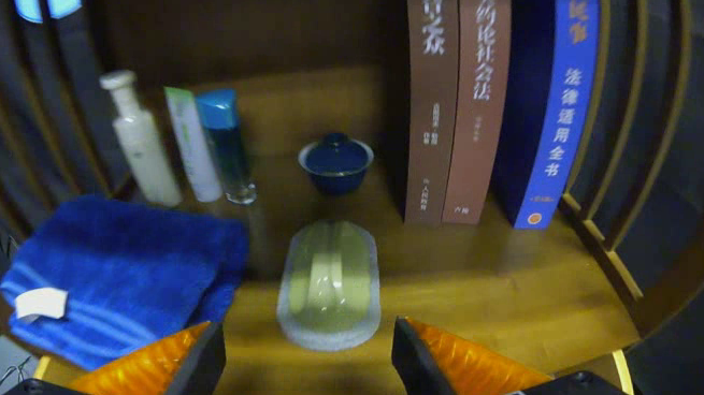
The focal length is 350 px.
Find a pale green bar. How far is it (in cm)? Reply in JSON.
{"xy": [330, 286], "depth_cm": 21.5}
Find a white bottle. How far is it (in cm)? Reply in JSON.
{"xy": [139, 137], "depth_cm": 33.1}
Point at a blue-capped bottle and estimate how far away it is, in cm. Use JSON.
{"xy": [227, 145], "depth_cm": 33.3}
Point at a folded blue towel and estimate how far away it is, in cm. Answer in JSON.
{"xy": [123, 274], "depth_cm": 22.3}
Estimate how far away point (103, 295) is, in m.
0.204
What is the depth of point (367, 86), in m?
0.397
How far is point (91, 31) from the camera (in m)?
0.329
